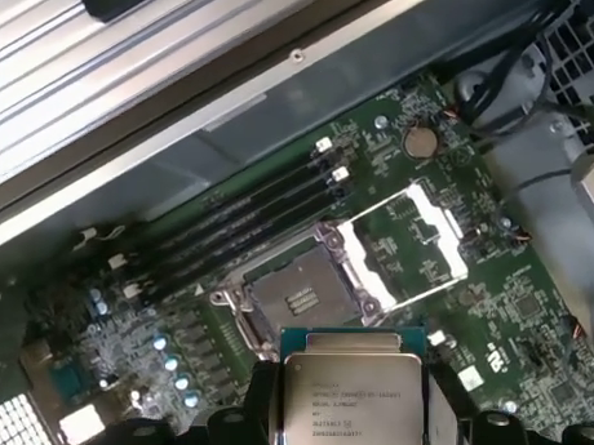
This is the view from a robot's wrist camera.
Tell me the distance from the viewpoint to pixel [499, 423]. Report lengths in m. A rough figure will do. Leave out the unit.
0.11
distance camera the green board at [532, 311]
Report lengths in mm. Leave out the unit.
314
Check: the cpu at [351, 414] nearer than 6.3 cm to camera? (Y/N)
N
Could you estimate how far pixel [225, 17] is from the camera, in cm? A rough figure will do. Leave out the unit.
35
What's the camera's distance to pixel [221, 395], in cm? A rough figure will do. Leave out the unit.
32
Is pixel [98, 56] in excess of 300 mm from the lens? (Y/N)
Y
